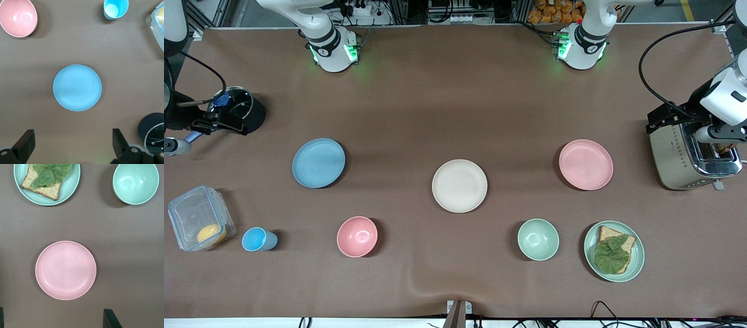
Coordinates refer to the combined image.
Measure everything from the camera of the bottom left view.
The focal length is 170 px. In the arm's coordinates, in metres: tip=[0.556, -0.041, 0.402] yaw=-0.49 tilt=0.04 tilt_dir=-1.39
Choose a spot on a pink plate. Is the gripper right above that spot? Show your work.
Pink plate: pixel (66, 270)
Spot straight below the gripper: (58, 258)
Gap right in the picture ~ 0.023 m
Gap up in the picture ~ -0.039 m
Picture right, in the arm's axes = (cos(yaw), sin(yaw)) = (cos(-0.49), sin(-0.49)) = (0.882, -0.471)
Picture up, in the arm's axes = (-sin(yaw), cos(yaw)) = (0.471, 0.882)
Move = gap right * picture right + gap up * picture up = 0.023 * (0.882, -0.471) + (-0.039) * (0.471, 0.882) = (0.002, -0.045) m
Target = tip + move = (0.556, -0.041) + (0.002, -0.045) = (0.558, -0.086) m
Length of the move = sqrt(0.002**2 + (-0.045)**2) = 0.045 m
Lined up (within 0.02 m)? 0.045 >= 0.02, so no
